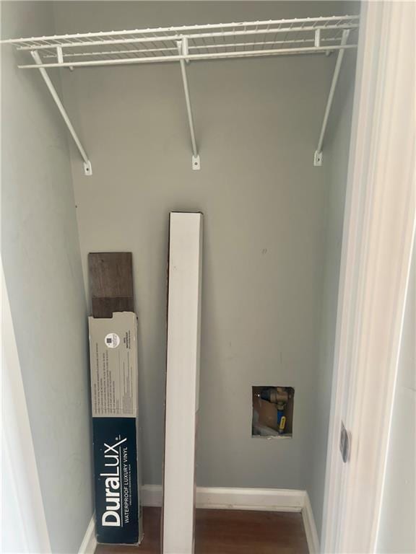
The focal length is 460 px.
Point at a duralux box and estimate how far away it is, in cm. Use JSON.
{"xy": [115, 428], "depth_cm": 167.7}
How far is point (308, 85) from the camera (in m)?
1.476
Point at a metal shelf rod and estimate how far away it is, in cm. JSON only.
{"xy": [179, 37], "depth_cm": 112.1}
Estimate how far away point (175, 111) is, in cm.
151.7
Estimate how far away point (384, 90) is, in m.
0.836
